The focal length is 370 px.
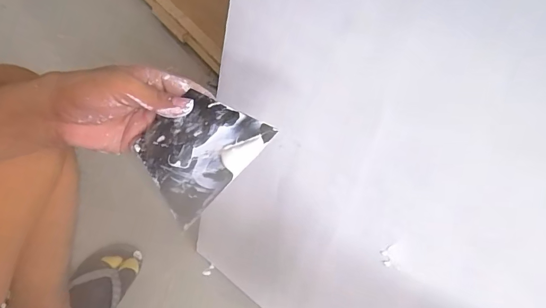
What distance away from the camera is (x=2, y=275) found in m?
0.406

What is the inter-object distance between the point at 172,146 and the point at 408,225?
0.857 feet

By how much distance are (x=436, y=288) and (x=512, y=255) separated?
0.299ft

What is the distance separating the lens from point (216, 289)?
0.731m

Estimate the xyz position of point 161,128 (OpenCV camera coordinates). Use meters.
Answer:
(-0.102, -0.024, 0.342)

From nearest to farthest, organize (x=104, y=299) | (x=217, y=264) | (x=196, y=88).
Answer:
(x=196, y=88) < (x=104, y=299) < (x=217, y=264)

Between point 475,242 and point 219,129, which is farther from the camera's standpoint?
point 475,242

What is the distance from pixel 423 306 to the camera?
0.442 meters

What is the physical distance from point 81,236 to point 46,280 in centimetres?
25.2

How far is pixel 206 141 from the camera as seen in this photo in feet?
1.061

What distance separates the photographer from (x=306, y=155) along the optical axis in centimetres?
44.3

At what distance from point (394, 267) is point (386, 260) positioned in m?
0.012

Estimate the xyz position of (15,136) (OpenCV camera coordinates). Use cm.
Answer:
(-22.2, -1.5, 32.2)

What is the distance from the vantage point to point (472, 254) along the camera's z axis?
38.2 cm

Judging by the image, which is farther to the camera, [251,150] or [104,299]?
[104,299]

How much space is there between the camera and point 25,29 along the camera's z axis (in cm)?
117.6

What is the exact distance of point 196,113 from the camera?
0.339m

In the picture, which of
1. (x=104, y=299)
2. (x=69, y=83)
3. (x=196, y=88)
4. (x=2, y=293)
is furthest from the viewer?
(x=104, y=299)

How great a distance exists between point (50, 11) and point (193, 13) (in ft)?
1.732

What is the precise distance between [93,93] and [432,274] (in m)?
0.387

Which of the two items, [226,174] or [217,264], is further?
[217,264]

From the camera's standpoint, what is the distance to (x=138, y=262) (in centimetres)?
72.9

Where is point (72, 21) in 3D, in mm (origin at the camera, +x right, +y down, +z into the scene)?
(-658, -433, 1221)
